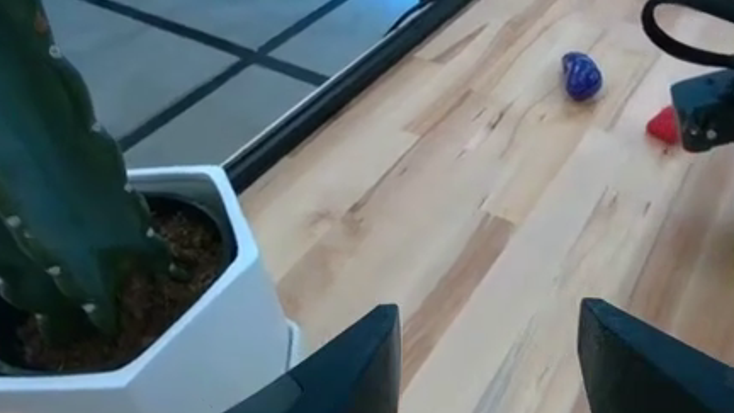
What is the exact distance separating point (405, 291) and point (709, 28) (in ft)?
1.702

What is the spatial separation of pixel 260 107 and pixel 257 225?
173.1 centimetres

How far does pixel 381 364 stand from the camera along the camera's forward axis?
8.4 centimetres

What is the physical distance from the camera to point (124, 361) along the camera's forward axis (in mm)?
256

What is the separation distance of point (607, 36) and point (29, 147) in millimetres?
614

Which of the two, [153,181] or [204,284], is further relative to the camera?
[153,181]

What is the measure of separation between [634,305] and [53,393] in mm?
347

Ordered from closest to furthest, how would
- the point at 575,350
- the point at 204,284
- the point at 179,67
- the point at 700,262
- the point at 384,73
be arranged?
the point at 204,284 → the point at 575,350 → the point at 700,262 → the point at 384,73 → the point at 179,67

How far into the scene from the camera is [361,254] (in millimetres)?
439

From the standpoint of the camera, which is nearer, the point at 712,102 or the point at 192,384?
the point at 192,384

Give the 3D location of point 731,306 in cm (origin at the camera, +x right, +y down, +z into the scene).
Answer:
(26.1, 7.2, 36.1)

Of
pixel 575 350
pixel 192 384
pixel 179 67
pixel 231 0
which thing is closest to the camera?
pixel 192 384

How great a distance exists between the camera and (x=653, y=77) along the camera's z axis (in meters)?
0.564

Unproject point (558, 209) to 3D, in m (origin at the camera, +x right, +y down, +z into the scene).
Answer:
(0.161, 0.003, 0.447)

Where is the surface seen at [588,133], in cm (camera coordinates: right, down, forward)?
(21.4, -7.1, 51.0)

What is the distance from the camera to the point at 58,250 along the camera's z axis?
0.730 feet

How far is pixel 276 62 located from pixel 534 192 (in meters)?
2.060

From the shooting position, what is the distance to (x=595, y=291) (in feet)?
1.265

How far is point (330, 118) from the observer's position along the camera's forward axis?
0.570 metres

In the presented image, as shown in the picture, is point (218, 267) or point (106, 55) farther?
point (106, 55)

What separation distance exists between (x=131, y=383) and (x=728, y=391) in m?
0.215

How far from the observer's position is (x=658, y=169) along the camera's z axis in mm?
466

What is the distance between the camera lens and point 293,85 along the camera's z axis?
7.316ft
